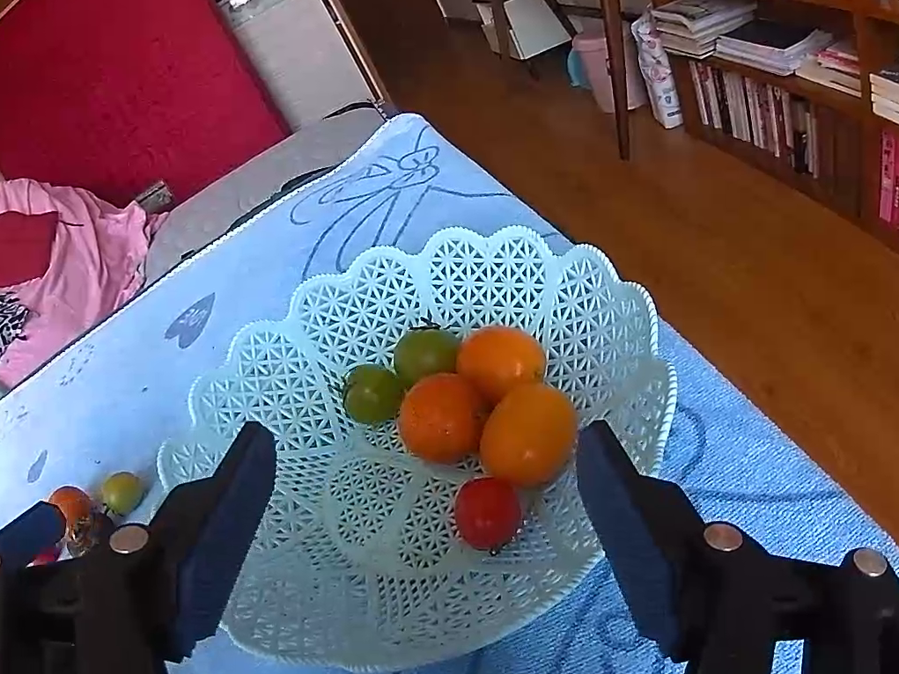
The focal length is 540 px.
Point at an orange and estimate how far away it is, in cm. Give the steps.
Location: (532, 429)
Endpoints: (509, 481), (551, 386)
Size in pixels = sqrt((551 - 509)**2 + (481 - 386)**2) = 104 px
Real size ~ 4.0 cm
Distance = focal length * real size / size in pixels = 540 * 4.0 / 104 = 20.8 cm
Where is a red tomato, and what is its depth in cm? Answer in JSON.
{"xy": [488, 513], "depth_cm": 18.2}
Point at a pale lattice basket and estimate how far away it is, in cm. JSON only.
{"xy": [356, 576], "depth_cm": 19.8}
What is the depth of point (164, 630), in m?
0.061
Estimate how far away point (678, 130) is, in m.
1.696
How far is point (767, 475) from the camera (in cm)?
16.4
